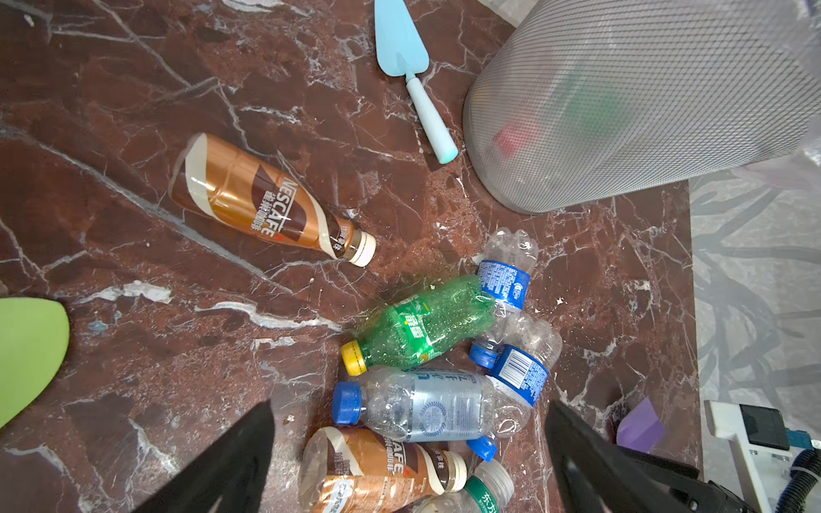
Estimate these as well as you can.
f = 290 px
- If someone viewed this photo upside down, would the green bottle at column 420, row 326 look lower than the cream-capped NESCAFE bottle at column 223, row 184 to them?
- no
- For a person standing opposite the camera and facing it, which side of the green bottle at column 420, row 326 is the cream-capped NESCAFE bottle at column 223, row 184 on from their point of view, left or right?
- right
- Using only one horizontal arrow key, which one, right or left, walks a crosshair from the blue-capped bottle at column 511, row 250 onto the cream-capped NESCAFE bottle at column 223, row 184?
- left
